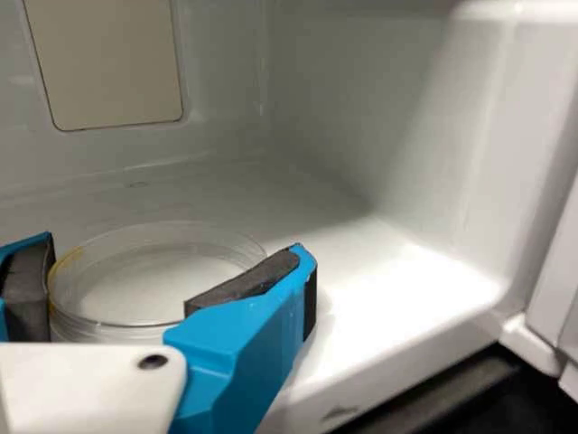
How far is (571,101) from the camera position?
163 mm

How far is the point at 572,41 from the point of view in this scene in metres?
0.158

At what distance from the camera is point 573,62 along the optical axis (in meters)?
0.159
